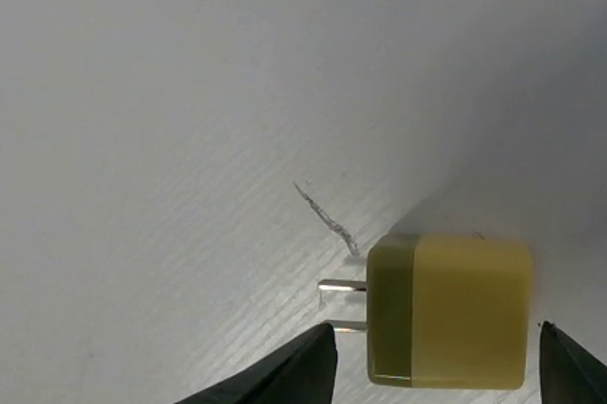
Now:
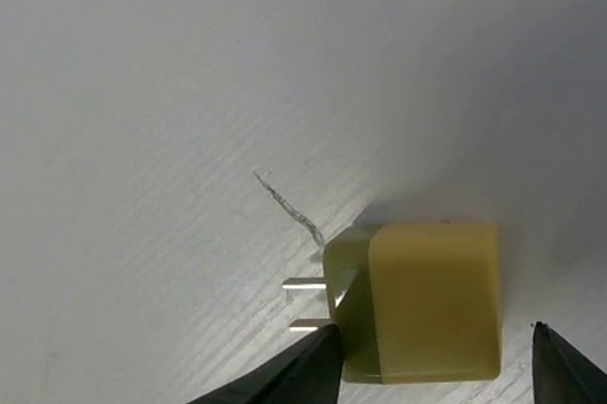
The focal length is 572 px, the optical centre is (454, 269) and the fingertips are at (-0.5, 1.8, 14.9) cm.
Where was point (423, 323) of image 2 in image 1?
[456, 330]
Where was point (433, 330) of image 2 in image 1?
[465, 336]
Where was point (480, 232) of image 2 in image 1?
[514, 248]
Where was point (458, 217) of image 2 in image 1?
[487, 231]
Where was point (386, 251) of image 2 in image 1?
[426, 261]
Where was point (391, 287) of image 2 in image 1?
[428, 295]
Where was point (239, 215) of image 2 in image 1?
[277, 223]
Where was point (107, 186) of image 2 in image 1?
[152, 193]
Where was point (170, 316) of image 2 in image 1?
[205, 319]
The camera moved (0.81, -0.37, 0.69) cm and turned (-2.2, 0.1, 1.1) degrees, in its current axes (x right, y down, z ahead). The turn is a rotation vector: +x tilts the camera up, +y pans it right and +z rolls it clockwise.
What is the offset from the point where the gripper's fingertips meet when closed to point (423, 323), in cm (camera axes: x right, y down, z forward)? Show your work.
Match in image 1: (456, 330)
Lens distortion: small
With the camera's turn undone = (456, 330) rotated by (2.2, -0.1, -1.1) degrees = (456, 308)
Disparity in x = 456 − 423 = 33 px
Pixels from centre = 456 − 454 = 2 px
Depth = (focal length × move right − pixels from centre × move ahead) ÷ disparity = (572 × 0.81 − 2 × 0.69) ÷ 33 = (463.32 − 1.38) ÷ 33 = 461.94 ÷ 33 = 14.0 cm
Right of the camera = (x − centre x) × depth ÷ focal length = (423 − 454) × 14.0 ÷ 572 = -0.8 cm
Down from the camera = (y − centre y) × depth ÷ focal length = (323 − 269) × 14.0 ÷ 572 = 1.3 cm
Offset = (right, down, depth) − fingertips = (-0.8, 1.3, 14.0) − (-0.5, 1.8, 14.9) = (-0.3, -0.5, -0.9) cm
Is that point where the fingertips would close? maybe
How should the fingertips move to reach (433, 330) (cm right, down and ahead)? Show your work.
Match in image 1: (465, 336)
Lens distortion: small
With the camera's turn undone = (465, 336) rotated by (2.2, -0.1, -1.1) degrees = (465, 314)
Disparity in x = 465 − 433 = 32 px
Pixels from centre = 465 − 454 = 11 px
Depth = (focal length × move right − pixels from centre × move ahead) ÷ disparity = (572 × 0.81 − 11 × 0.69) ÷ 32 = (463.32 − 7.59) ÷ 32 = 455.73 ÷ 32 = 14.2 cm
Right of the camera = (x − centre x) × depth ÷ focal length = (433 − 454) × 14.2 ÷ 572 = -0.5 cm
Down from the camera = (y − centre y) × depth ÷ focal length = (330 − 269) × 14.2 ÷ 572 = 1.5 cm
Offset = (right, down, depth) − fingertips = (-0.5, 1.5, 14.2) − (-0.5, 1.8, 14.9) = (0.0, -0.3, -0.7) cm
Is that point where the fingertips would close? yes
